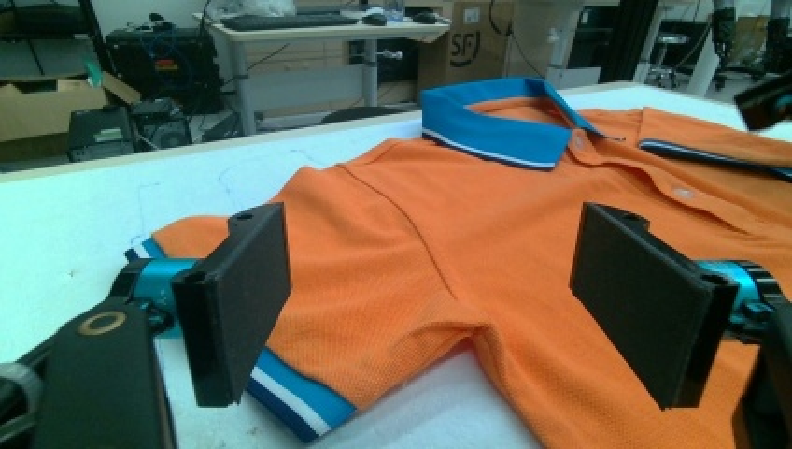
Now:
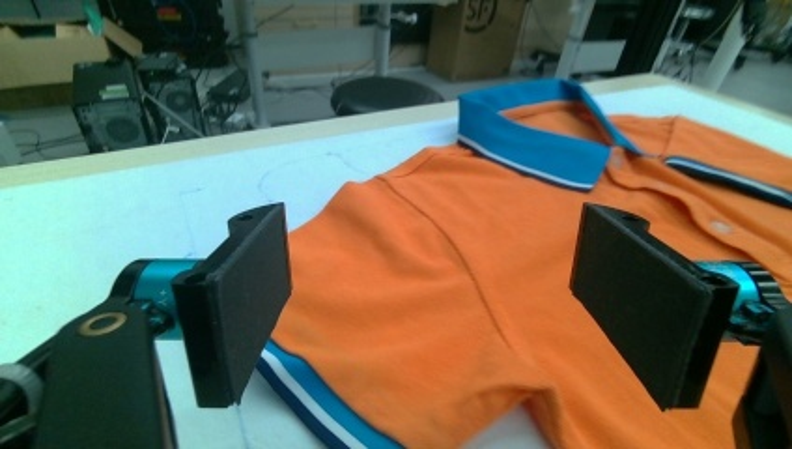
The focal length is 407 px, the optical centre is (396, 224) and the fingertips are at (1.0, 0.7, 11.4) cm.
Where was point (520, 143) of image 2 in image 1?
[482, 131]
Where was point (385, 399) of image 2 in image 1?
[318, 348]
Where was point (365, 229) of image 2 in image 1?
[318, 207]
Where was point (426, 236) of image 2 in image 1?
[381, 212]
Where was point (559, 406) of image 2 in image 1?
[500, 343]
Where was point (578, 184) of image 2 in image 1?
[540, 164]
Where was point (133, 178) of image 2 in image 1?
[92, 178]
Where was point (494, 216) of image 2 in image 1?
[453, 193]
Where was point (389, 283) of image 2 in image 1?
[338, 252]
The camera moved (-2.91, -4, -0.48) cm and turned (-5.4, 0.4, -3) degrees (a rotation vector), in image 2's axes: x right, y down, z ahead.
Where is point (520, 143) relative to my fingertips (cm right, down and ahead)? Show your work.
Match in image 1: (482, 131)
Lens distortion: small
Without the rotation = (482, 131) rotated by (5.4, -0.4, 3) degrees = (487, 95)
Parallax in y = 95 - 143 = -48 px
Pixels from centre = 95 - 224 = -129 px
Depth = (focal length * move down - pixels from centre * move ahead) / parallax = (407 * (-4) - (-129) * (-0.48)) / (-48) = (-1628 - 61.92) / (-48) = -1689.92 / (-48) = 35.2 cm
Right of the camera = (x - centre x) * depth / focal length = (520 - 396) * 35.2 / 407 = 10.7 cm
Down from the camera = (y - centre y) * depth / focal length = (143 - 224) * 35.2 / 407 = -7.0 cm
Offset = (right, down, depth) - fingertips = (10.7, -7.0, 35.2) - (1.0, 0.7, 11.4) = (9.7, -7.7, 23.8) cm
Would the fingertips close on that exact spot? no
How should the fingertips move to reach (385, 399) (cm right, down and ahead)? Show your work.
Match in image 1: (318, 348)
Lens distortion: small
Without the rotation = (318, 348) rotated by (5.4, -0.4, 3) degrees = (312, 303)
Parallax in y = 303 - 399 = -96 px
Pixels from centre = 303 - 224 = 79 px
Depth = (focal length * move down - pixels from centre * move ahead) / parallax = (407 * (-4) - 79 * (-0.48)) / (-96) = (-1628 - (-37.92)) / (-96) = -1590.08 / (-96) = 16.6 cm
Right of the camera = (x - centre x) * depth / focal length = (385 - 396) * 16.6 / 407 = -0.4 cm
Down from the camera = (y - centre y) * depth / focal length = (399 - 224) * 16.6 / 407 = 7.1 cm
Offset = (right, down, depth) - fingertips = (-0.4, 7.1, 16.6) - (1.0, 0.7, 11.4) = (-1.4, 6.4, 5.2) cm
Would the fingertips close on that exact spot? no
